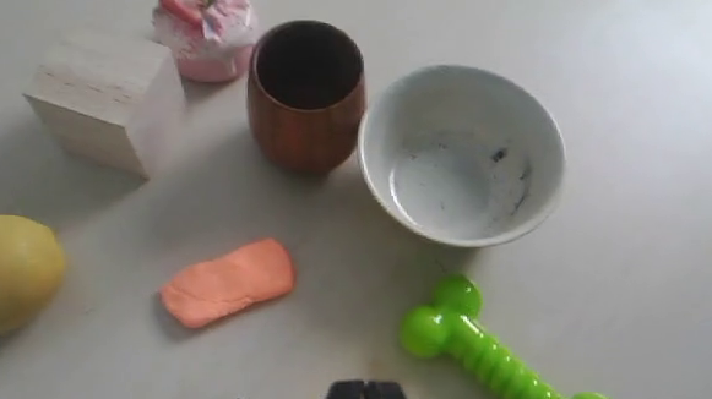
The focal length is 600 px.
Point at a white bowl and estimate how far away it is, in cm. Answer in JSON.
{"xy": [461, 152], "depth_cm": 41.6}
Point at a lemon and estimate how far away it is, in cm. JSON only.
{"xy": [20, 257], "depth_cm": 31.5}
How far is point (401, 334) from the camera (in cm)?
35.7
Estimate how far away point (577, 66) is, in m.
0.465
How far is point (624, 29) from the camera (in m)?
0.483
